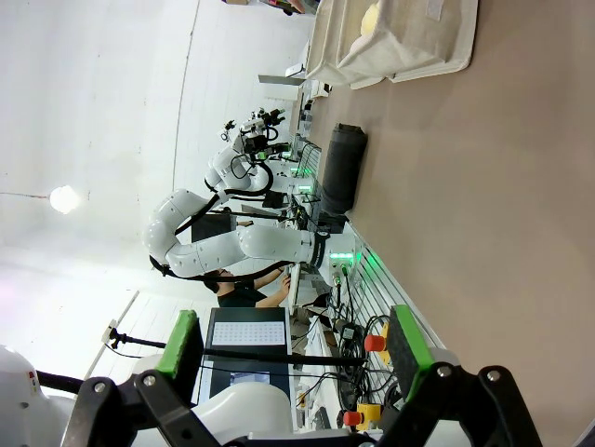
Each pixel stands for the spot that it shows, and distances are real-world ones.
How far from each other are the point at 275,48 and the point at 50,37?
3285 millimetres

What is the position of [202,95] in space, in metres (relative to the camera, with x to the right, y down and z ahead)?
(-1.298, -1.816, 4.204)

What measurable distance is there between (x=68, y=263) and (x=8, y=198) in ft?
4.93

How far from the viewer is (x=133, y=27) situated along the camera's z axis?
140.87 inches

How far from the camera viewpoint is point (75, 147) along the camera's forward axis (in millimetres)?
3937

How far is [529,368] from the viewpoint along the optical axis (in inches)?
8.44

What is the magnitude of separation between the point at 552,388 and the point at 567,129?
0.20 m

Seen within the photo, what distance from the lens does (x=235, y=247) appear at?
1.08 m

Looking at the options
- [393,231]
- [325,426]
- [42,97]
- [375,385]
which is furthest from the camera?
[42,97]

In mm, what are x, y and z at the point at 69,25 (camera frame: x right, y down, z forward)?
(-3165, -2821, 3262)

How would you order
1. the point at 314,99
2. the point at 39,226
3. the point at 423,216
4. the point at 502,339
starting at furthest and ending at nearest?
the point at 39,226 > the point at 314,99 > the point at 423,216 > the point at 502,339

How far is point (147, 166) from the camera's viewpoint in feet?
14.17

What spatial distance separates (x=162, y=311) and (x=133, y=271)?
2.903 ft

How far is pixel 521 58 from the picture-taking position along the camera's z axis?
253 millimetres

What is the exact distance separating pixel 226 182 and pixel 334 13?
0.79 metres

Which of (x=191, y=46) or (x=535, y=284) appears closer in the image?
(x=535, y=284)

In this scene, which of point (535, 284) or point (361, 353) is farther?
point (361, 353)

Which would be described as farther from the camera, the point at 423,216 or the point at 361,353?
the point at 361,353

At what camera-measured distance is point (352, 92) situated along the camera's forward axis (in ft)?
3.01

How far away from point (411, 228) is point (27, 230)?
5.64m

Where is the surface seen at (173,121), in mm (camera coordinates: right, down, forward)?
(-1692, -1468, 4214)

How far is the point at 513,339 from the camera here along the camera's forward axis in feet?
0.79

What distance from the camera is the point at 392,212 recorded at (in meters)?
0.56
